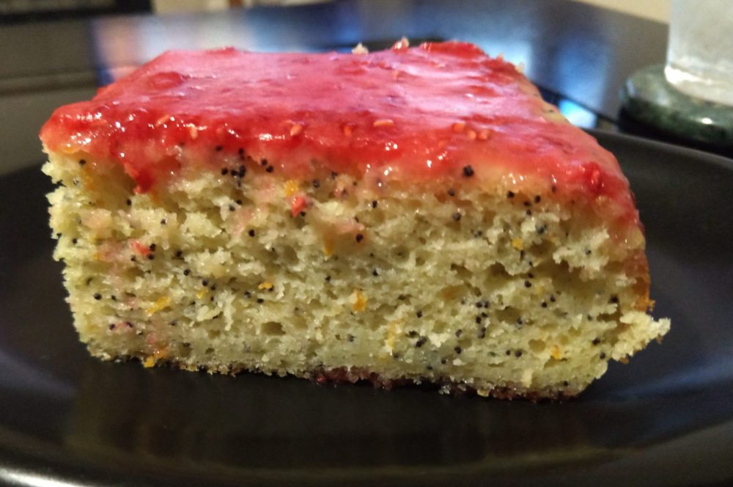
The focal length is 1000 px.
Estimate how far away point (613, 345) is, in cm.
13.6
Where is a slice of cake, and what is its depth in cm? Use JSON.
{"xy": [349, 222], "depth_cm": 13.2}
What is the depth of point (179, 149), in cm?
13.2
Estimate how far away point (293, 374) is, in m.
0.146
